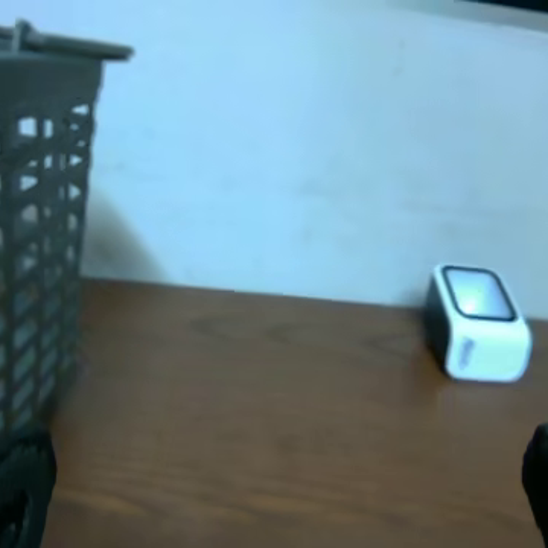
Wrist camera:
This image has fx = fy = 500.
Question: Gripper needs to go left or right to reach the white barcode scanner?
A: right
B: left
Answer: A

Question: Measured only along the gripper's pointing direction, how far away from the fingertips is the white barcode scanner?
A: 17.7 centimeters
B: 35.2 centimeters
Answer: B

